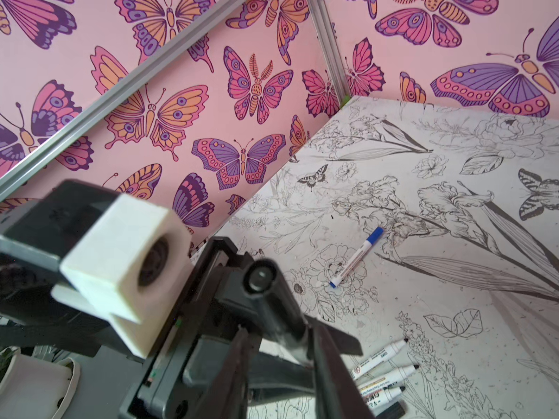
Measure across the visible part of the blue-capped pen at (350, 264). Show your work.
True size ~ 13.8 cm
Edges: (331, 287), (382, 228)
Apparent size = sqrt((382 - 331)**2 + (287 - 228)**2) = 78 px
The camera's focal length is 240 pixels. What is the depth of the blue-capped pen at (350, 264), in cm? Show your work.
Distance = focal length * true size / apparent size = 240 * 13.8 / 78 = 42.5 cm
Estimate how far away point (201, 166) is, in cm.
67.9
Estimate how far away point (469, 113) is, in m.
0.510
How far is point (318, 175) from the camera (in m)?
0.626
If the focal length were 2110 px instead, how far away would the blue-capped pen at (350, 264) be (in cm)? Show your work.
Distance = focal length * true size / apparent size = 2110 * 13.8 / 78 = 373.3 cm
